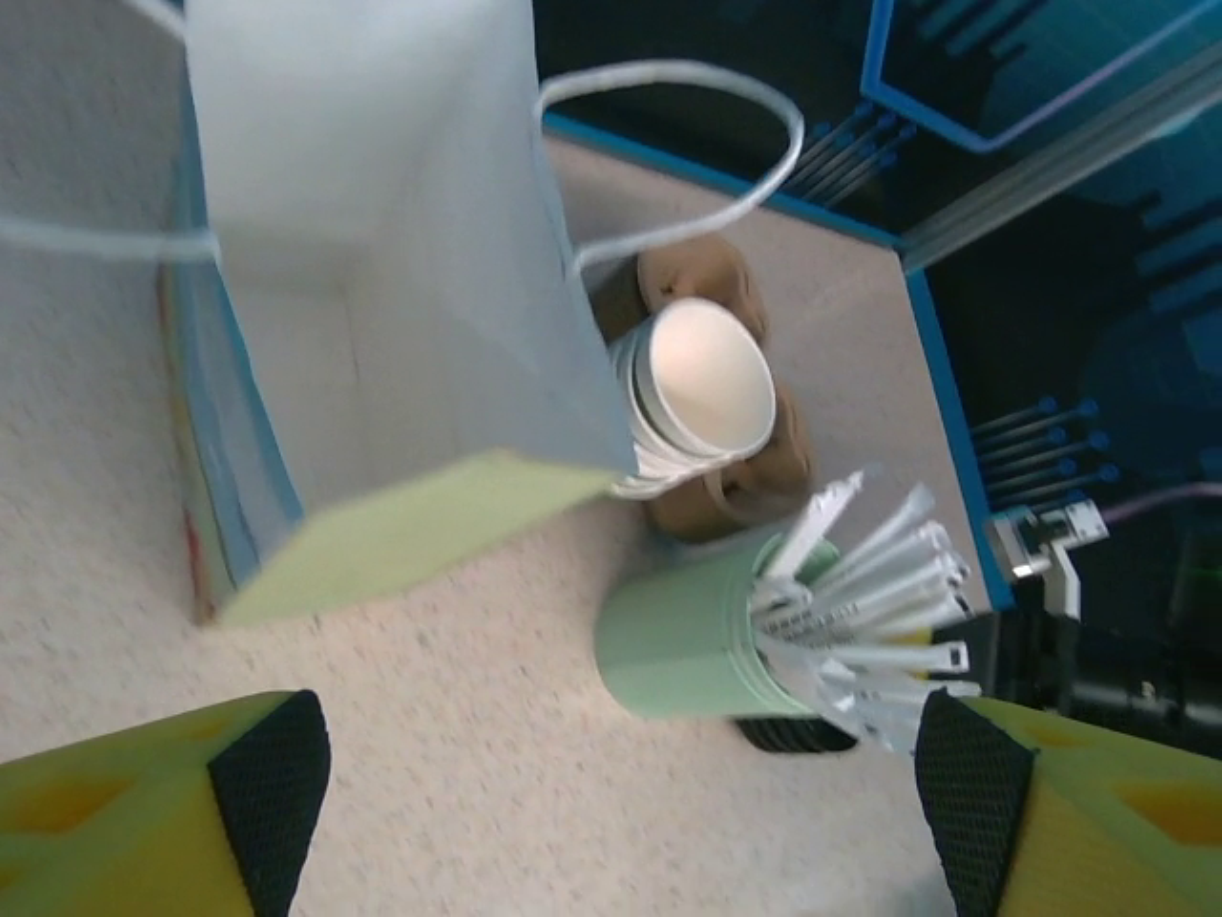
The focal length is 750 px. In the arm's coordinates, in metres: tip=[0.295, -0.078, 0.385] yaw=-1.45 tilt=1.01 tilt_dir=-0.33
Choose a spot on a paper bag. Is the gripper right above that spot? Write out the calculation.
Paper bag: pixel (384, 230)
Spot straight below the gripper: (207, 753)
Error right in the picture ≈ 0.024 m
Error up in the picture ≈ 0.281 m
Picture right, in the arm's axes = (cos(yaw), sin(yaw)) = (cos(-1.45), sin(-1.45)) = (0.121, -0.993)
Picture up, in the arm's axes = (-sin(yaw), cos(yaw)) = (0.993, 0.121)
Move = error right × picture right + error up × picture up = 0.024 × (0.121, -0.993) + 0.281 × (0.993, 0.121) = (0.282, 0.010) m
Goal = tip + move = (0.295, -0.078) + (0.282, 0.010) = (0.577, -0.068) m
Distance to move = √(0.282² + 0.010²) = 0.282 m
Lined up (within 0.02 m)? 0.282 ≥ 0.02, so no
